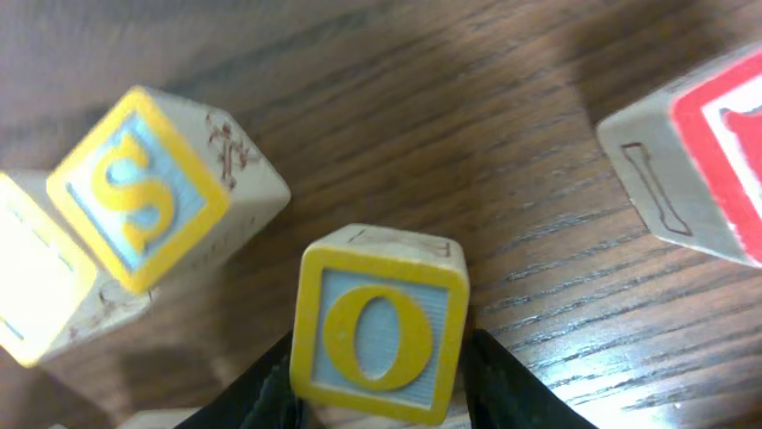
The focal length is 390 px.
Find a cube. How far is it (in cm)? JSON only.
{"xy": [681, 138], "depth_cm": 5.9}
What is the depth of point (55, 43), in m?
0.108
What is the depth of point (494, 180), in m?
0.093
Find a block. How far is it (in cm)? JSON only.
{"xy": [382, 302], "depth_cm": 6.8}
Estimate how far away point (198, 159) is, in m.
0.071
